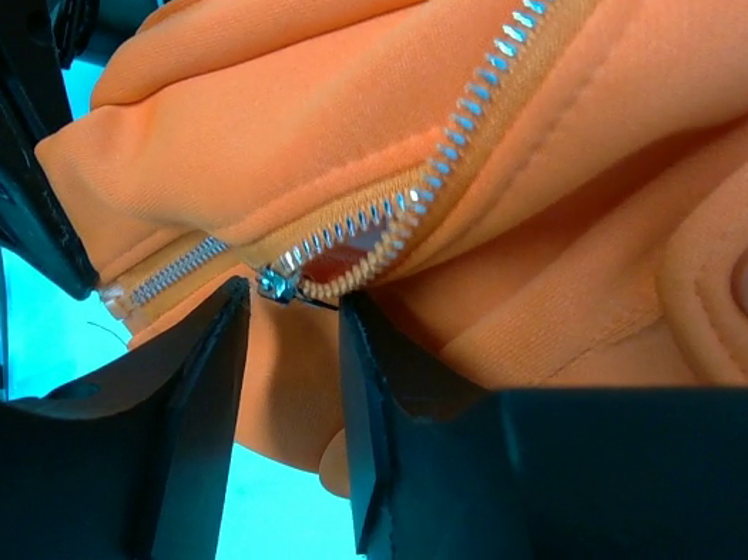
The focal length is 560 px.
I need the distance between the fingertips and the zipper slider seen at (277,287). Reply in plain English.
It measures 0.9 inches.
